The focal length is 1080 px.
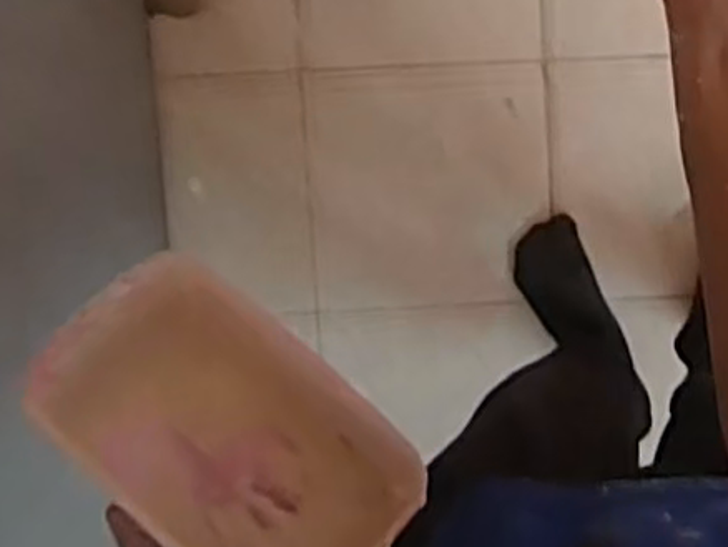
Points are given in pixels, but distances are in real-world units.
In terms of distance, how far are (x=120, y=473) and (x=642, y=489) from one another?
0.270 m

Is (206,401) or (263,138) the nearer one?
(206,401)

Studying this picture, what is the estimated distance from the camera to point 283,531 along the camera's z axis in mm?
584

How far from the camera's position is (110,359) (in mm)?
558

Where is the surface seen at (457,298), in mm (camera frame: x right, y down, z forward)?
(114, 30, 1305)

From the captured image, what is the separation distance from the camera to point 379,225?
1.304 m

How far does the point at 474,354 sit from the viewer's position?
130.7 cm

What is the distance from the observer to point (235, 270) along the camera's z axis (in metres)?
1.342

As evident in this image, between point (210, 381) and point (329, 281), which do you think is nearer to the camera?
point (210, 381)

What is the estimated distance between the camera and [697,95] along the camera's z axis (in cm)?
40.8

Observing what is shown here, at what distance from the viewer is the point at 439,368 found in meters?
1.311

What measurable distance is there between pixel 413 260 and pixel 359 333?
0.110m

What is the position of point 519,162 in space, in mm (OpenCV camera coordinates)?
(185, -133, 1274)

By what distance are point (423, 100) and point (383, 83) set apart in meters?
0.051

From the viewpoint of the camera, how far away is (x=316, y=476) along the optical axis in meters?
0.597

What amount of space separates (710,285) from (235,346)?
0.265m

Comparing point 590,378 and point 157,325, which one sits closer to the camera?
point 157,325

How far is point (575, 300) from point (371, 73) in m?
0.361

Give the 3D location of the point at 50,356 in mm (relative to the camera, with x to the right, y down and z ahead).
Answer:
(-145, 38, 543)

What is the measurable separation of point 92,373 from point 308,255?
78.6cm

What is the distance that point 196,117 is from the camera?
1329mm
